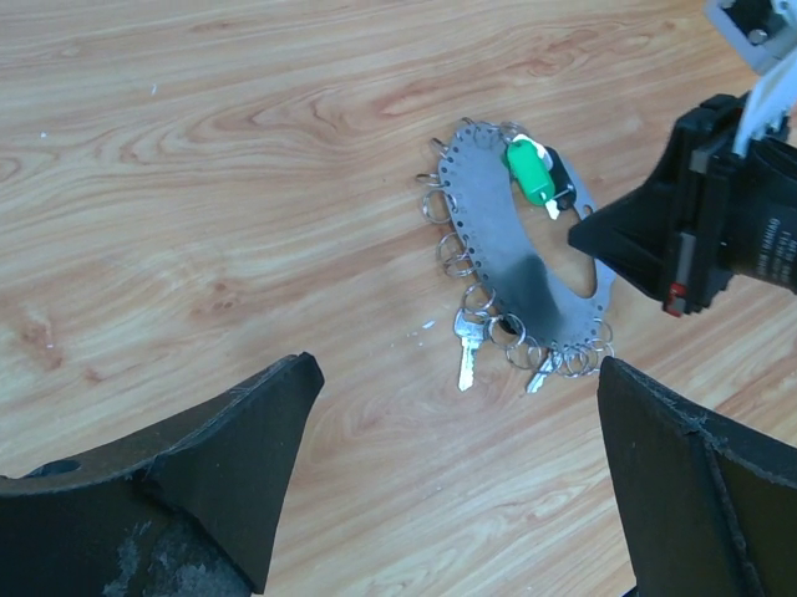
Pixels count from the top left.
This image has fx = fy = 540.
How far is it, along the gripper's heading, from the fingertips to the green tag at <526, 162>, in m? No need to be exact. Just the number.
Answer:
0.23
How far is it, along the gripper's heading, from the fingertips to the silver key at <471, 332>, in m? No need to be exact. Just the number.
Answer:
0.12
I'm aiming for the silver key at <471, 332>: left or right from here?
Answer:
right
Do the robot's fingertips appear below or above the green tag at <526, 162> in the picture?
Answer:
below
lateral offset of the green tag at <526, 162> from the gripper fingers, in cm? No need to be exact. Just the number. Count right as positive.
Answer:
5
